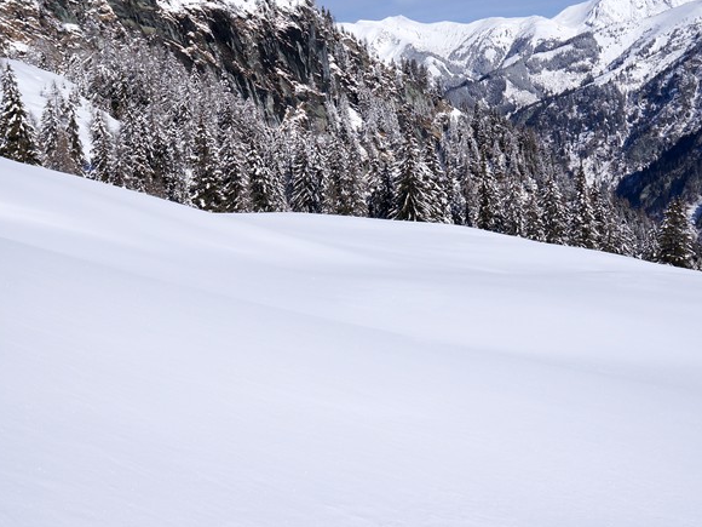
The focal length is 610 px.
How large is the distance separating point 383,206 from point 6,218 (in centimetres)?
4329

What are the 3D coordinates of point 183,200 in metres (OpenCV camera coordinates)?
(-15.61, -6.00, 57.11)

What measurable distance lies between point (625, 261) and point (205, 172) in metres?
36.1

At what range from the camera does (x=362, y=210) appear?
69103 mm

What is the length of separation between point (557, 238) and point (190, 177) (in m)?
37.8

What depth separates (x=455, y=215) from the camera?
7200cm

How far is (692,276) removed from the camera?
81.7 ft

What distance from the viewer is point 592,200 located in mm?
65851

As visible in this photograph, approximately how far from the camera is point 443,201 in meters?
56.1

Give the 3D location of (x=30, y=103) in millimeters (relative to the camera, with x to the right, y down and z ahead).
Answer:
(-38607, -19450, 73666)

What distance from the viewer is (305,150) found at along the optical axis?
66.6m

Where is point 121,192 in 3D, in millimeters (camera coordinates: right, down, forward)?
(-7182, -2283, 19195)

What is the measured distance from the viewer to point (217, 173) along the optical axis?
5276 cm

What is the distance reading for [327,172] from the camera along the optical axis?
71.5 m

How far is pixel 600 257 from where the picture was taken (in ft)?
94.1
